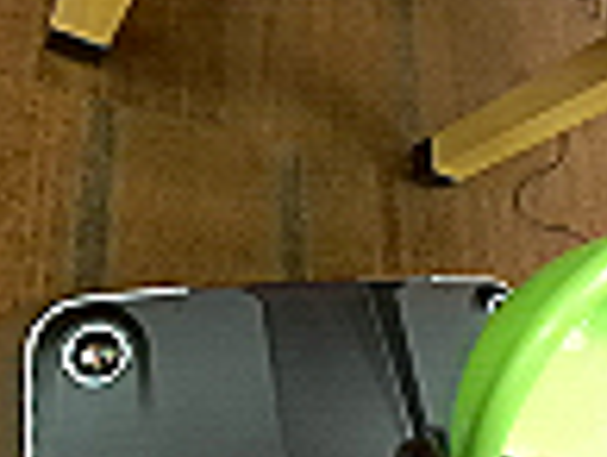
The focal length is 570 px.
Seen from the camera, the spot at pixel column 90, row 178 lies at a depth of 84.5 centimeters.
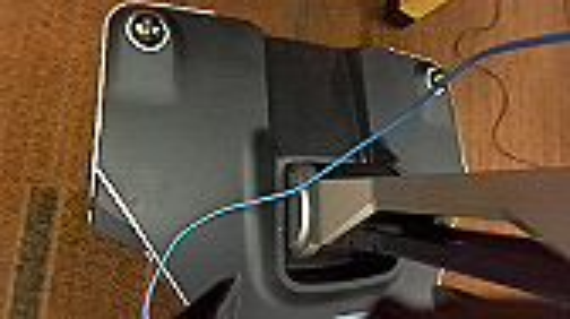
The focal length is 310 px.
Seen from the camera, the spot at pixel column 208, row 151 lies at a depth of 42.4 centimeters.
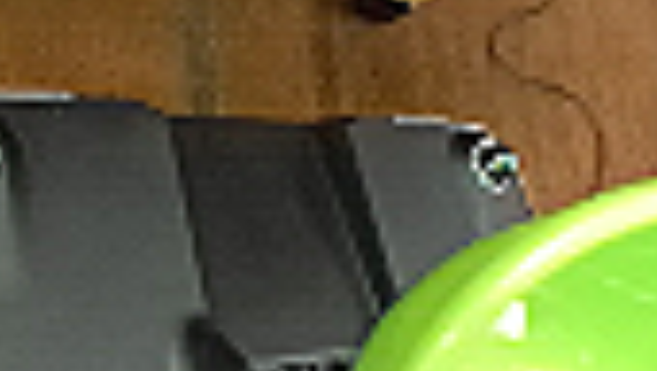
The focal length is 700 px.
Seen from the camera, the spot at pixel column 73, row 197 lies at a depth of 48.0 centimeters.
